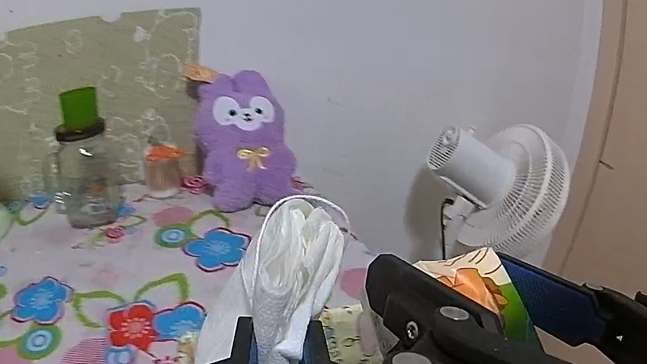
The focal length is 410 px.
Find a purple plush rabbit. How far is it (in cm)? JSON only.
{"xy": [245, 139], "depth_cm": 55.8}
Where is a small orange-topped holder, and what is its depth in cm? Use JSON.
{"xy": [163, 172], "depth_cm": 58.5}
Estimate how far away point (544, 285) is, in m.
0.113
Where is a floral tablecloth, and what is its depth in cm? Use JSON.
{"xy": [40, 310], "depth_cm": 37.5}
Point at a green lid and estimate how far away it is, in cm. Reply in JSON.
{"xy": [80, 108], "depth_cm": 46.0}
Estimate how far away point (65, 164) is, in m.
0.479
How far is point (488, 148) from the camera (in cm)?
65.9
